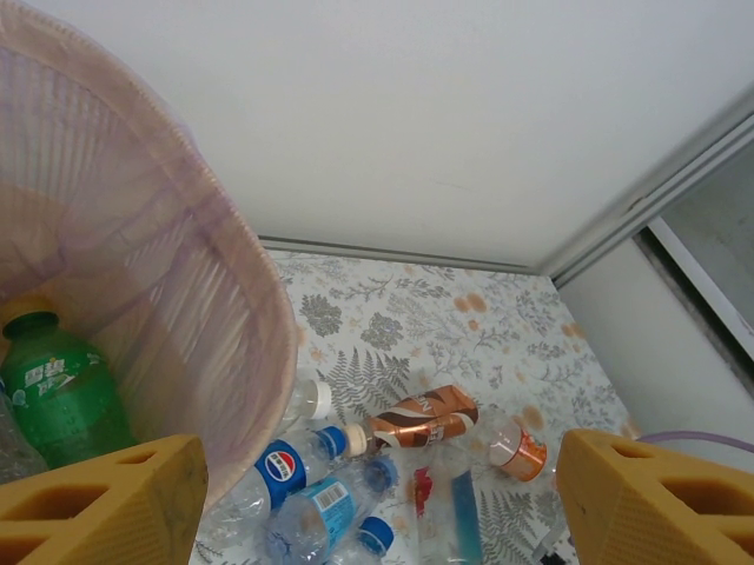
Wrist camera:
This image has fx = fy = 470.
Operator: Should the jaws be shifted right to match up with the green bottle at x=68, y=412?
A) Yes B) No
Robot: B) No
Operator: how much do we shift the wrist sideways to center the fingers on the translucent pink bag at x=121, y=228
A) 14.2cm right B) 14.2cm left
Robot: B) 14.2cm left
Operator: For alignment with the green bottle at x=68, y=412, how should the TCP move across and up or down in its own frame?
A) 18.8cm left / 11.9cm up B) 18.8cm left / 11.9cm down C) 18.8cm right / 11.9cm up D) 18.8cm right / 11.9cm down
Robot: B) 18.8cm left / 11.9cm down
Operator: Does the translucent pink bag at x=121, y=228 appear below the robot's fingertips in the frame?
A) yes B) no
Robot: B) no
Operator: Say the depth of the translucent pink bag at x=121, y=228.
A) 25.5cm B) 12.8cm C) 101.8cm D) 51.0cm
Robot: A) 25.5cm
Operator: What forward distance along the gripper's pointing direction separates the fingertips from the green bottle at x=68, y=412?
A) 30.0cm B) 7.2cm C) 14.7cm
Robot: C) 14.7cm
